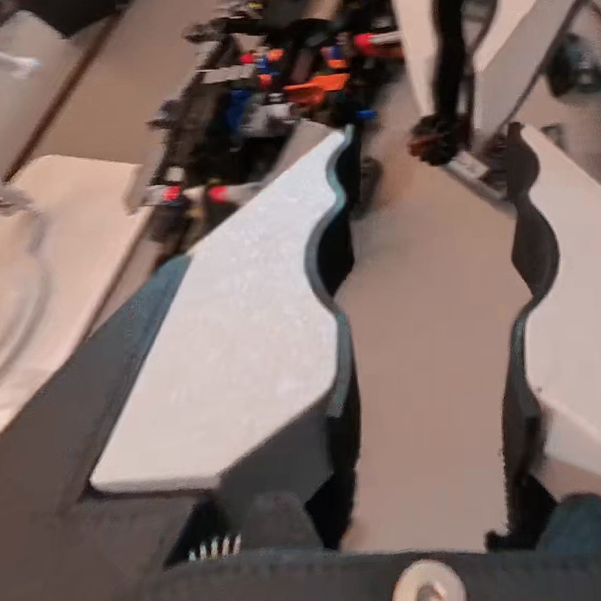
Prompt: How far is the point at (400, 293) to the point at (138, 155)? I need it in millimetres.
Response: About 231 millimetres.

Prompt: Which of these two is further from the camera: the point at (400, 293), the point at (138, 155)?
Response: The point at (138, 155).

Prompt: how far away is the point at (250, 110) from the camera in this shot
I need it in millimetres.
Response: About 260 millimetres.

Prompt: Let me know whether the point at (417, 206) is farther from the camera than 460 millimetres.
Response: No.

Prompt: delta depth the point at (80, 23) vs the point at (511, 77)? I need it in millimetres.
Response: About 396 millimetres.

